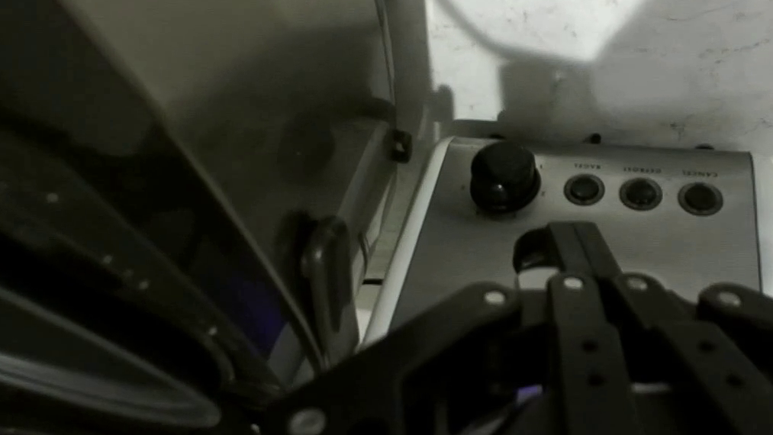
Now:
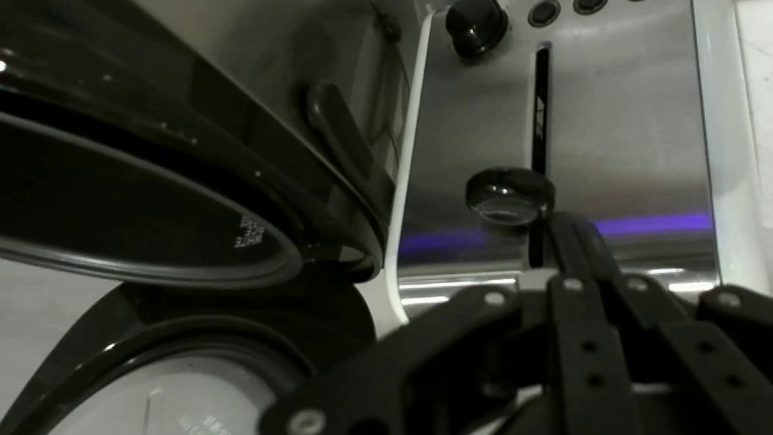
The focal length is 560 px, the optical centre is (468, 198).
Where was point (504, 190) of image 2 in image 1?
hidden
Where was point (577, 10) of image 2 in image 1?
[623, 200]
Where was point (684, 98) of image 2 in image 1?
hidden
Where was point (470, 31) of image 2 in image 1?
[498, 186]
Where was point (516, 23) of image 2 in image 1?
[549, 189]
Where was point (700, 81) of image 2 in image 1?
hidden
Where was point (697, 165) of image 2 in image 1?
out of view
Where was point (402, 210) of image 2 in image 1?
hidden
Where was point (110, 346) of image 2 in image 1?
out of view
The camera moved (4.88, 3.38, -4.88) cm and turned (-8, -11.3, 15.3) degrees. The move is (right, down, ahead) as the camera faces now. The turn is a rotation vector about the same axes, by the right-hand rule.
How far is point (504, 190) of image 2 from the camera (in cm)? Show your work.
Same point in image 1: hidden, so can't triangulate
Estimated depth ≈ 19.5 cm
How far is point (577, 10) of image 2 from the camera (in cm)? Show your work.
Same point in image 1: (623, 200)
Lens distortion: small
Without the rotation = (623, 200) rotated by (8, 11.3, -15.3) degrees = (736, 58)
Parallax in x = 736 − 577 = 159 px
Pixels from centre = 736 − 468 = 268 px
Depth = (focal length × move right − pixels from centre × move ahead) ÷ parallax = (560 × 4.88 − 268 × (-4.88)) ÷ 159 = (2732.8 − (-1307.84)) ÷ 159 = 4040.64 ÷ 159 = 25.4 cm
